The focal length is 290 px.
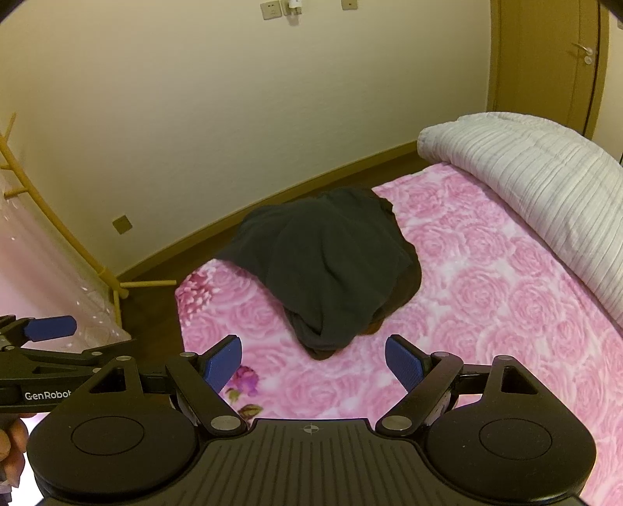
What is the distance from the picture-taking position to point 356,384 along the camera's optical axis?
1.543ft

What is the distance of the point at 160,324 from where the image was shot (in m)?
1.234

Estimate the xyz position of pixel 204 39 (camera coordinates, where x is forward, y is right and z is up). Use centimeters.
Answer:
(83.5, -45.7, 93.4)

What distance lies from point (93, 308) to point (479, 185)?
4.647 feet

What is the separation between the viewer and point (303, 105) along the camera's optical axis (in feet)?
4.100

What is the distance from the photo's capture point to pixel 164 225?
138.6 centimetres

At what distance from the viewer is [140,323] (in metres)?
1.247

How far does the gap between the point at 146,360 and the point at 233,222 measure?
86.4cm

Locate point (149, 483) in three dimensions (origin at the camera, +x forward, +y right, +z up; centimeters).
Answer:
(3.6, -3.1, -3.9)

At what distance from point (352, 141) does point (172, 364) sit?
5.336 ft

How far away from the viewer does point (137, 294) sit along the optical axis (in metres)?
1.359

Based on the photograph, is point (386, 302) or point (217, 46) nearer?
point (386, 302)

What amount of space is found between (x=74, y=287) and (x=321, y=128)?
1.368 m

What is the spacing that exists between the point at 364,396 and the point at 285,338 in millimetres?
184

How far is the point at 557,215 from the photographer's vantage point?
50.4cm

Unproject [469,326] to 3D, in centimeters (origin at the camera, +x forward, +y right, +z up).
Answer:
(49.9, 29.4, -11.1)

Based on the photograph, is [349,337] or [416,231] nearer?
[349,337]

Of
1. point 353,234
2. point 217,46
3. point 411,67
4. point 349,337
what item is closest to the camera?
point 349,337

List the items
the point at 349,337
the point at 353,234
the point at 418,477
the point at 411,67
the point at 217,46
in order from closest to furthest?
the point at 418,477
the point at 349,337
the point at 353,234
the point at 217,46
the point at 411,67

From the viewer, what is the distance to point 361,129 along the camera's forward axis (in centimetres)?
147.6

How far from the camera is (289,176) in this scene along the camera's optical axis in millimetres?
1522

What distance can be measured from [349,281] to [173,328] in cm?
104.5

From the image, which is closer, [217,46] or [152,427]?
[152,427]
